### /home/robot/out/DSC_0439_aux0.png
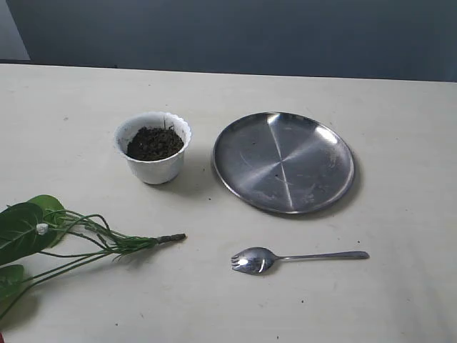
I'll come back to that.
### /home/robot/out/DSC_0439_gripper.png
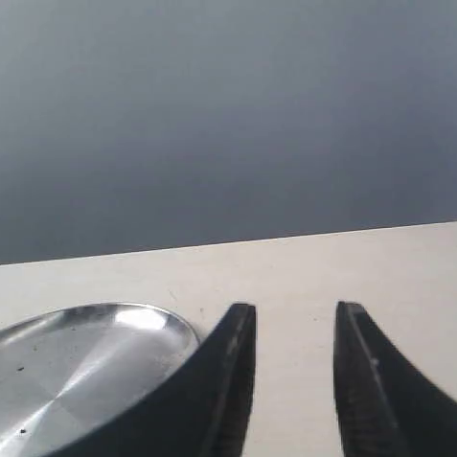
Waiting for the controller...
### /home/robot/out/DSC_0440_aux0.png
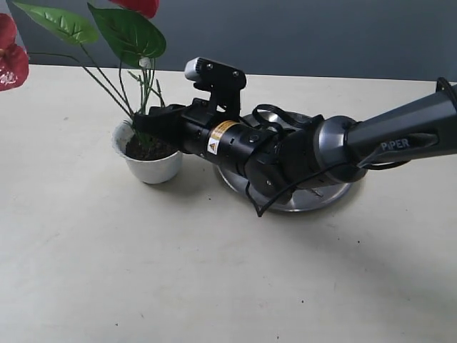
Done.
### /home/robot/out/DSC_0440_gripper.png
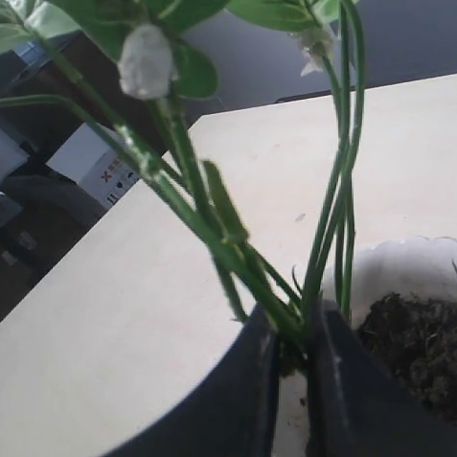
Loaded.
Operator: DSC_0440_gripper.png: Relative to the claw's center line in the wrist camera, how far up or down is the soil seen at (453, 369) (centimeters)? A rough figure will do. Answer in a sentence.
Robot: Jog 4 cm down.
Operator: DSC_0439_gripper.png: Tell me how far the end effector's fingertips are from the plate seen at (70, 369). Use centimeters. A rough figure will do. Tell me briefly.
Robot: Close to 42 cm.
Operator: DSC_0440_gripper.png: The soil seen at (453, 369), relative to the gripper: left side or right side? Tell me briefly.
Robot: right
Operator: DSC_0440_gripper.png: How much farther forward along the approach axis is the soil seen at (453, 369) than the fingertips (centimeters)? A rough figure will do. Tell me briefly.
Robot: Looks like 4 cm.
